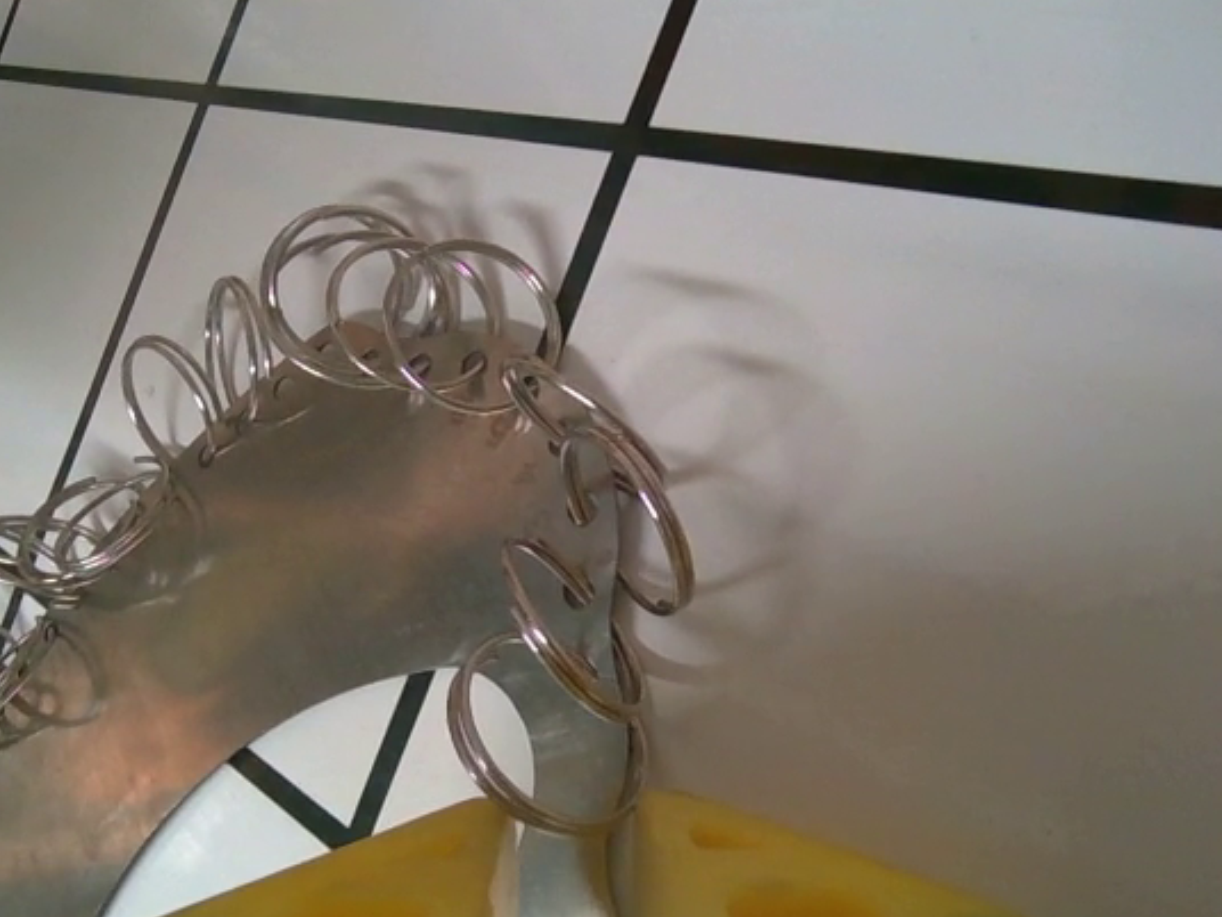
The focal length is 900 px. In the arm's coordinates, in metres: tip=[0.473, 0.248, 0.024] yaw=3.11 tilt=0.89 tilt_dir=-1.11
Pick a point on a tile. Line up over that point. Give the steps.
Tile: pixel (1061, 60)
Going straight down, the gripper lands at: (611, 836)
Gap right in the image ≈ 0.057 m
Gap up in the image ≈ 0.075 m
Image right, in the arm's axes = (cos(yaw), sin(yaw)) = (cos(3.11), sin(3.11)) = (-1.000, 0.032)
Image up, in the arm's axes = (-sin(yaw), cos(yaw)) = (-0.032, -1.000)
Move = gap right × image right + gap up × image up = 0.057 × (-1.000, 0.032) + 0.075 × (-0.032, -1.000) = (-0.059, -0.073) m
Goal = tip + move = (0.473, 0.248) + (-0.059, -0.073) = (0.414, 0.175) m
Distance to move = √((-0.059)² + (-0.073)²) = 0.094 m
Lined up before moving (within 0.02 m)? 0.094 ≥ 0.02, so no
